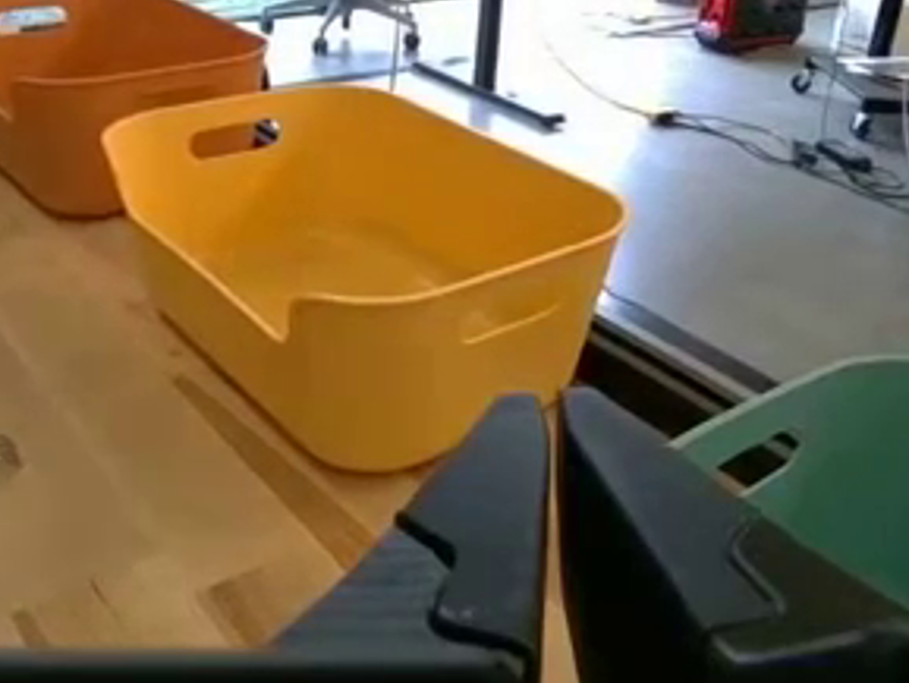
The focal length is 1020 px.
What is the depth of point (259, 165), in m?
0.49
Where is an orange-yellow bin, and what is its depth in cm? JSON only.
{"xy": [73, 55], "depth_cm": 67.9}
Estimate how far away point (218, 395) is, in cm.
39.7
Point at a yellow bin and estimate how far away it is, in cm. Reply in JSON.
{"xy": [375, 256], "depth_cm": 49.8}
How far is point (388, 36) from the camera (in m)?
4.00
